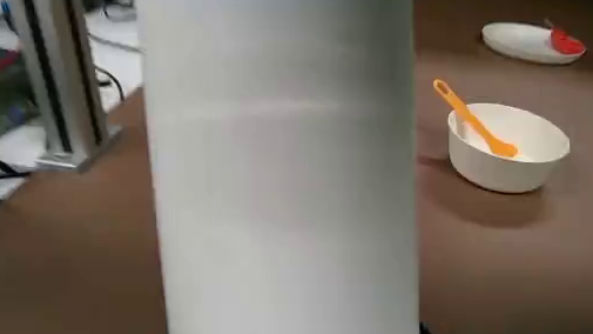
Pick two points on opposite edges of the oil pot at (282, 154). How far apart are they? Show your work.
Physical size ≈ 5.6 cm
Edge pixels: (149, 155), (414, 148)
Size in the image = √((414 − 149)² + (155 − 148)²) = 265 px
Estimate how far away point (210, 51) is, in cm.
8.0
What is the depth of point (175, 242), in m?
0.093
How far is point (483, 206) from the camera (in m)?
0.425
